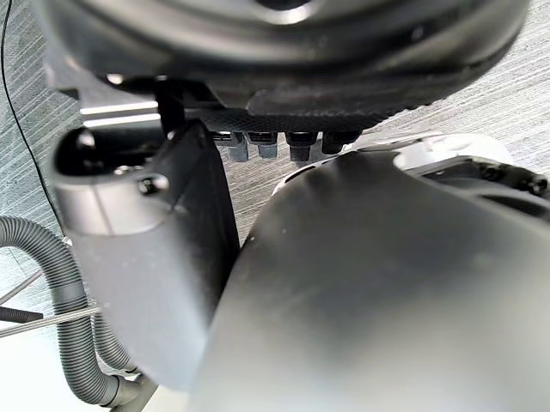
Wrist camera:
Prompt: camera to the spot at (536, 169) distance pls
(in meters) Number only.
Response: 0.572

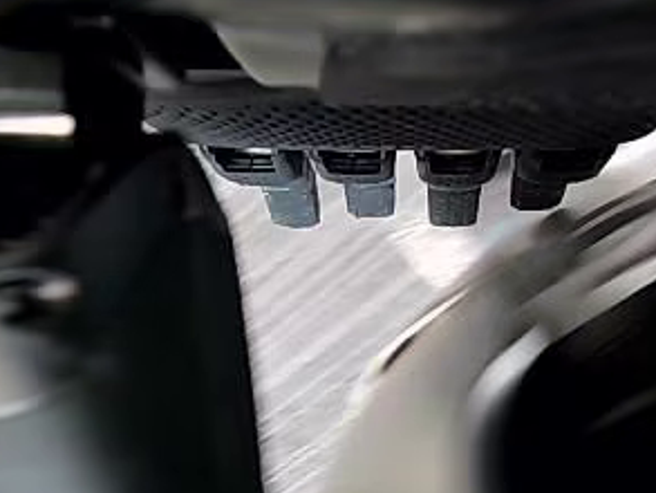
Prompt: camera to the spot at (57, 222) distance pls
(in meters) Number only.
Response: 0.051

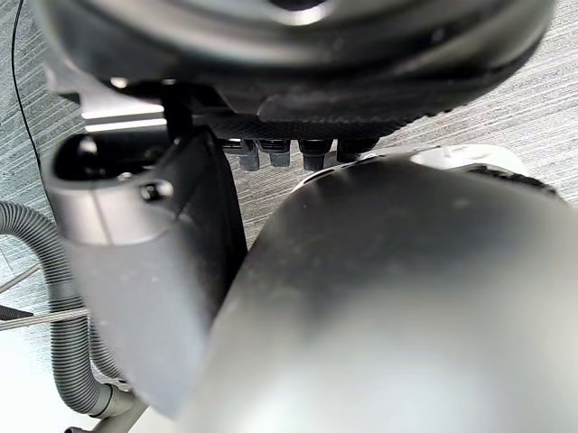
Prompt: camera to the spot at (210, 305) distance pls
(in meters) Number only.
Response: 0.062

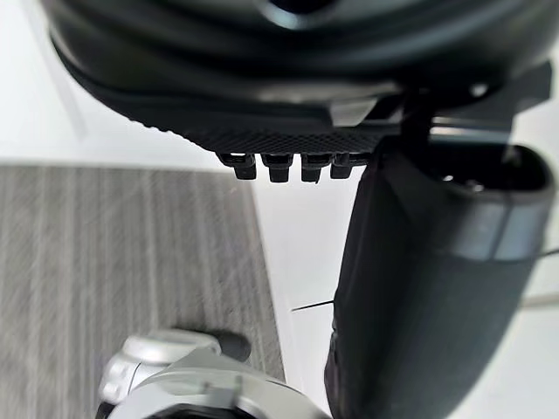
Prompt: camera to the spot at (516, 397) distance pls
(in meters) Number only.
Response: 0.214

